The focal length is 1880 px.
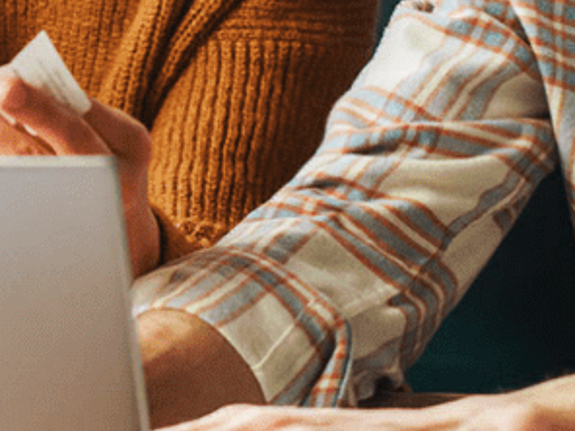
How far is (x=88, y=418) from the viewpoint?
1.50 ft

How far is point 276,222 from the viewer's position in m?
0.89

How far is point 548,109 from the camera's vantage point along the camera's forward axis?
1.01 metres

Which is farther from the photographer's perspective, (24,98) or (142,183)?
(142,183)

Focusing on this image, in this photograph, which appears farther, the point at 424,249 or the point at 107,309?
the point at 424,249

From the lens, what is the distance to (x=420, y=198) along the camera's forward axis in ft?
3.04

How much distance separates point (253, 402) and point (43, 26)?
487mm

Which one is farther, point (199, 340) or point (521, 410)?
point (199, 340)

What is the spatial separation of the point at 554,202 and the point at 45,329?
90cm

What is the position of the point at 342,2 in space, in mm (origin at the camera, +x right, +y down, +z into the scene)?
(33, -132, 1183)

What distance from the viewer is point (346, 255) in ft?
2.89

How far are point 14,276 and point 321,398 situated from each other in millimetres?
413

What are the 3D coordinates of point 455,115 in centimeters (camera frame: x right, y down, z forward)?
(8, -5, 97)

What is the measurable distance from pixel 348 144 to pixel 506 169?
3.2 inches

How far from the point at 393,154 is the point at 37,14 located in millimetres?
376

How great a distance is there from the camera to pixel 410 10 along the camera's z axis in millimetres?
1040

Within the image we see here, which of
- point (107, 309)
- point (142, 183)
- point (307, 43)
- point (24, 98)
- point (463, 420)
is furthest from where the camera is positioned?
point (307, 43)

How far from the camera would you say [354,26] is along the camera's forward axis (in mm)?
1201

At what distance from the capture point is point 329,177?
93 centimetres

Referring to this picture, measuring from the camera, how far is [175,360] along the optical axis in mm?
768

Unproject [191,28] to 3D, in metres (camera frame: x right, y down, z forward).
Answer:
(-0.06, -0.12, 1.17)

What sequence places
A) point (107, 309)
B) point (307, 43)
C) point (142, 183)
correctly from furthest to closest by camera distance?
point (307, 43), point (142, 183), point (107, 309)

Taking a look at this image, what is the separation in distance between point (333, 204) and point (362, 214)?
0.05 feet
